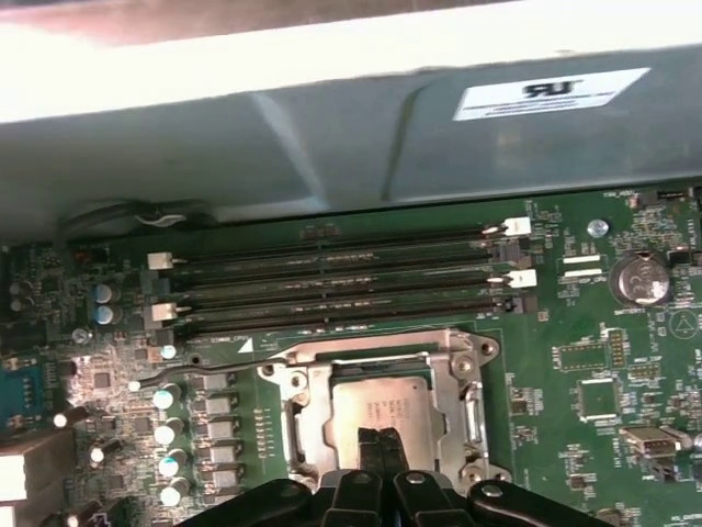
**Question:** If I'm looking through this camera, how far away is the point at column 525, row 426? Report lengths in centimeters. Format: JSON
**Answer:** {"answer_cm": 18.4}

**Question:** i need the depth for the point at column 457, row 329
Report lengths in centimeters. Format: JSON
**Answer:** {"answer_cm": 18.2}

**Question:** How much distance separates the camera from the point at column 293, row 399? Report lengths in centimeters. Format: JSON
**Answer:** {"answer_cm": 18.4}

